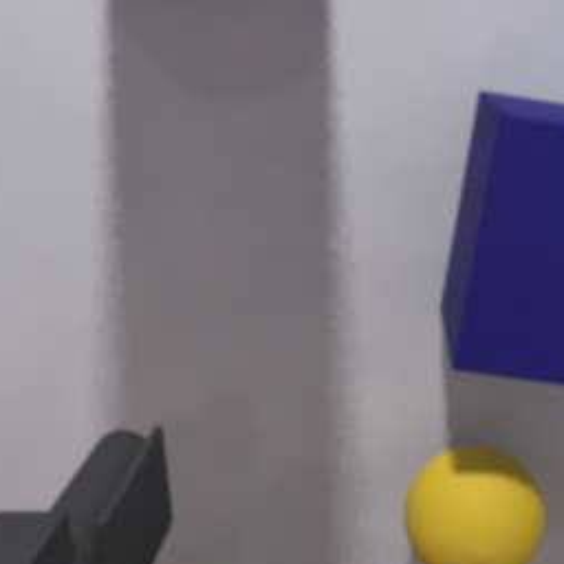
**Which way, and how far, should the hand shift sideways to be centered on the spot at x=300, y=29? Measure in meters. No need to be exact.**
0.03 m to the left

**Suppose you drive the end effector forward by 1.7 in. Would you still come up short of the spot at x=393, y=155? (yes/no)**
Yes

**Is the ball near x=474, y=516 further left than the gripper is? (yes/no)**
No

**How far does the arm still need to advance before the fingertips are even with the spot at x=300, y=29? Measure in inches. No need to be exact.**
4 in

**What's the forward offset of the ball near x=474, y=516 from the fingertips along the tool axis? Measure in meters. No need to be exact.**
0.06 m

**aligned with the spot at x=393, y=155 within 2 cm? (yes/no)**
No

